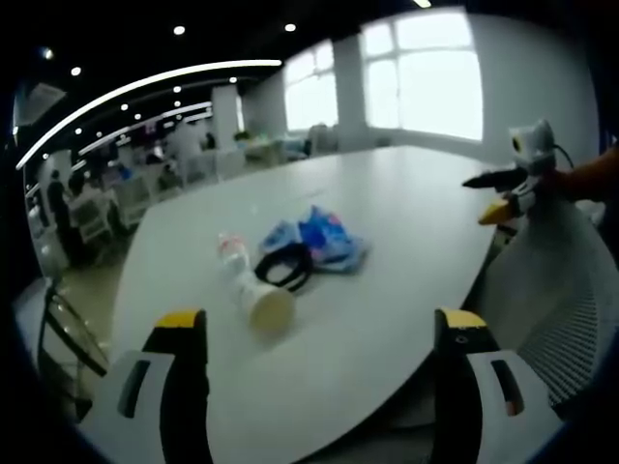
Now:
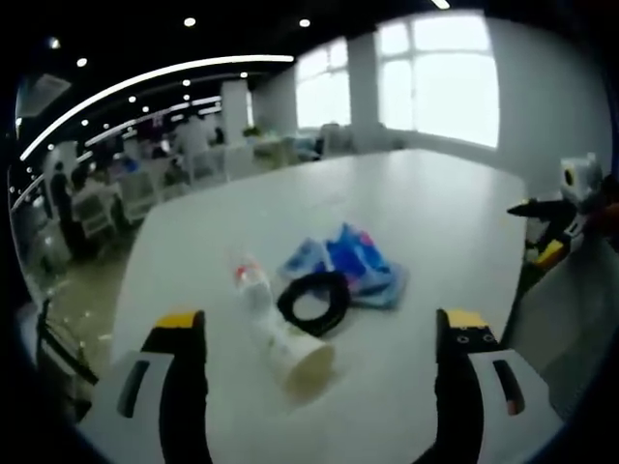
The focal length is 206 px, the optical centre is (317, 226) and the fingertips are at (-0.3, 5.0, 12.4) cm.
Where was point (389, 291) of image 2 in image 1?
[349, 259]
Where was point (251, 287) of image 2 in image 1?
[233, 260]
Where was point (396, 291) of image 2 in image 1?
[355, 258]
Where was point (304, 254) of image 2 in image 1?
[279, 234]
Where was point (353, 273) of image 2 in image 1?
[317, 245]
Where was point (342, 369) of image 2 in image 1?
[303, 322]
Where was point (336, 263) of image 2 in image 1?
[304, 238]
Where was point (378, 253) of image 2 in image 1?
[343, 230]
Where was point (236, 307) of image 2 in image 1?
[221, 281]
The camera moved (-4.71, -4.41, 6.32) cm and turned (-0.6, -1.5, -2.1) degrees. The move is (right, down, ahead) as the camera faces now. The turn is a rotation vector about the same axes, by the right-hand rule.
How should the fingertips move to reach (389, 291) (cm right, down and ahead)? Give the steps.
Match in image 1: (349, 259)
Lens distortion: too large to triangulate
Depth ≈ 29.7 cm
Right of the camera ≈ 11.2 cm
Down from the camera ≈ 10.2 cm
From the fingertips = (right, down, depth) - fingertips = (11.2, 10.2, 29.7) - (-0.3, 5.0, 12.4) = (11.5, 5.2, 17.3) cm
Between the fingers? no
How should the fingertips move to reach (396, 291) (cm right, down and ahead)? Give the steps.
Match in image 1: (355, 258)
Lens distortion: too large to triangulate
Depth ≈ 28.7 cm
Right of the camera ≈ 11.9 cm
Down from the camera ≈ 9.9 cm
From the fingertips = (right, down, depth) - fingertips = (11.9, 9.9, 28.7) - (-0.3, 5.0, 12.4) = (12.2, 4.9, 16.3) cm
Between the fingers? no
